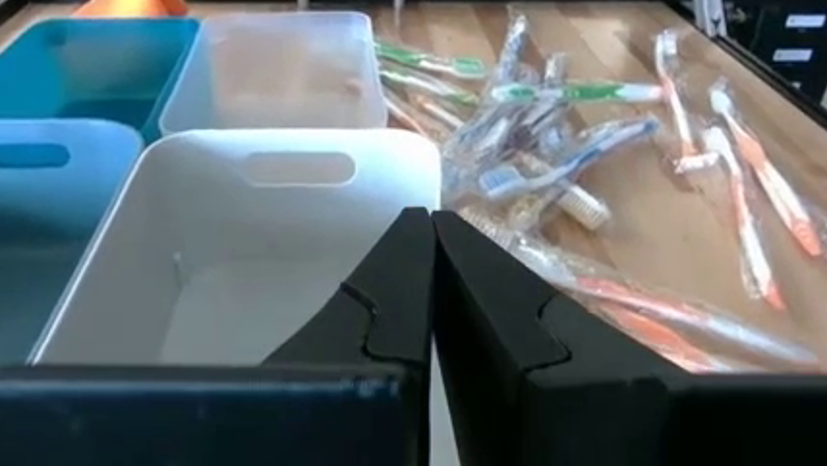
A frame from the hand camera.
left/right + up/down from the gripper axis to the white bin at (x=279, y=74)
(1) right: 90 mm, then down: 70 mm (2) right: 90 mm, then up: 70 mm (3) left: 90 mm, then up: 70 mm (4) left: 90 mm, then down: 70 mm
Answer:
(4) left: 90 mm, then down: 70 mm
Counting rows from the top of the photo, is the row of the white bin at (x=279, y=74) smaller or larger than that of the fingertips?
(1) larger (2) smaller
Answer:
(2) smaller
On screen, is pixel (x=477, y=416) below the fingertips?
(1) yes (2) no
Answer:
(1) yes
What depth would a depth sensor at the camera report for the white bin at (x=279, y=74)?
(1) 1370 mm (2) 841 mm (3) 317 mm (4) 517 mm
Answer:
(4) 517 mm
